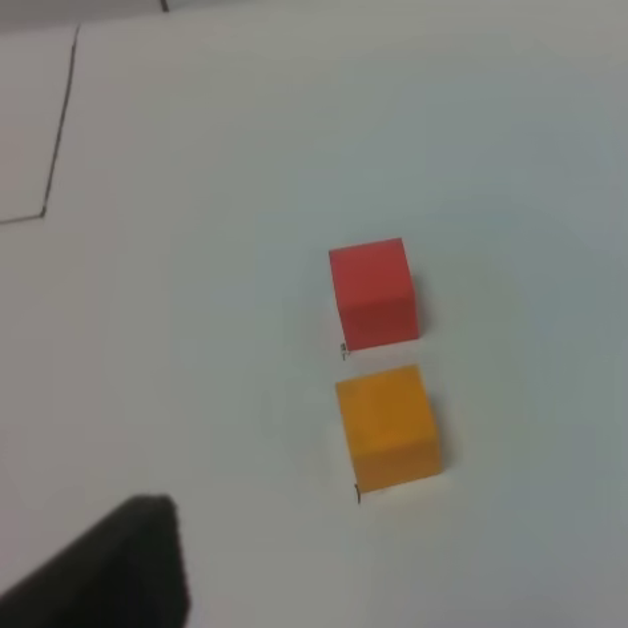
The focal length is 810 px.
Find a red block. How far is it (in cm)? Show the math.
Location: (371, 293)
Opposite edges: (366, 244), (384, 344)
Span in the image = √((384 - 366)² + (344 - 244)²) = 102 px
True span ≈ 5.6 cm
Depth = focal length · true span / span in the image = 810 · 5.6 / 102 = 44.5 cm
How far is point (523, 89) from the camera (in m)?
0.601
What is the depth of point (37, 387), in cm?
44.5
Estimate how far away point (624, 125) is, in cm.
57.0
